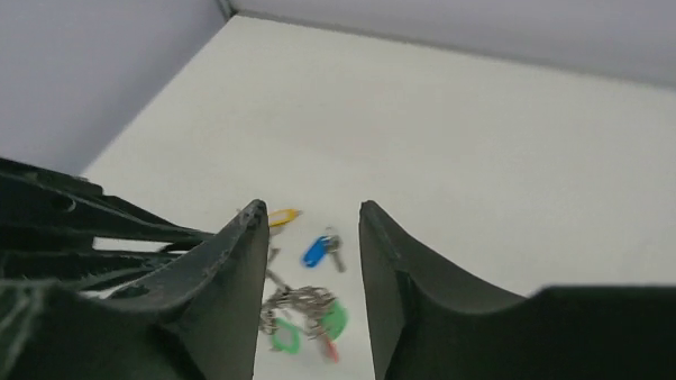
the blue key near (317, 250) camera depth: 0.57 meters
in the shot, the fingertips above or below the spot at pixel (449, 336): above
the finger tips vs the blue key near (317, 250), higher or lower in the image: higher
